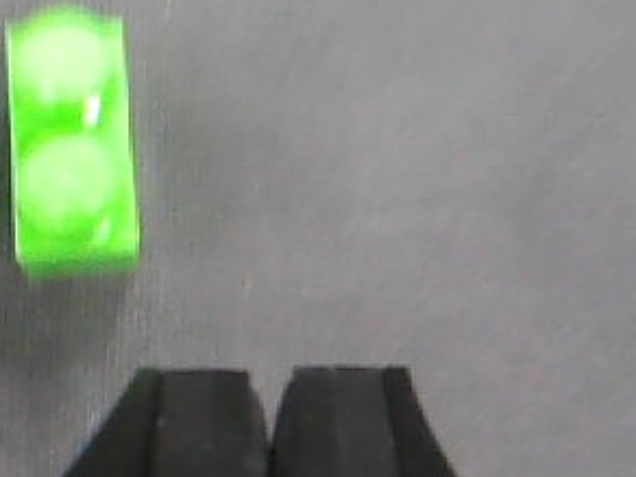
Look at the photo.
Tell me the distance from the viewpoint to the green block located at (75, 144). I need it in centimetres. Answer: The depth is 27.2 centimetres.
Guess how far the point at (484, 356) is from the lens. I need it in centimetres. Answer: Maybe 32.5 centimetres.
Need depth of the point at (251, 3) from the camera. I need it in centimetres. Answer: It's 33.0 centimetres away.
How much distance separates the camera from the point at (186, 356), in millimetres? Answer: It's about 310 millimetres away.
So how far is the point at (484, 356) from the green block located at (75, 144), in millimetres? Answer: Approximately 136 millimetres.
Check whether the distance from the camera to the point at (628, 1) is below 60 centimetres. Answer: Yes.
